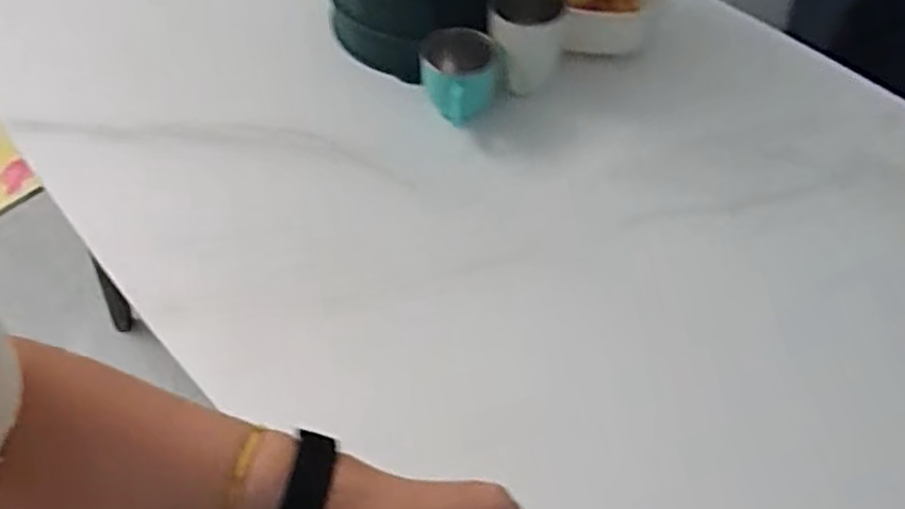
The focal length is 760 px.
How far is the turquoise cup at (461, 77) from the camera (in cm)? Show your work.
Edges: (459, 28), (459, 127)
Actual size ~ 10.5 cm
Size in the image = 127 - 28 = 99 px
Depth = focal length * actual size / size in the image = 760 * 10.5 / 99 = 80.6 cm
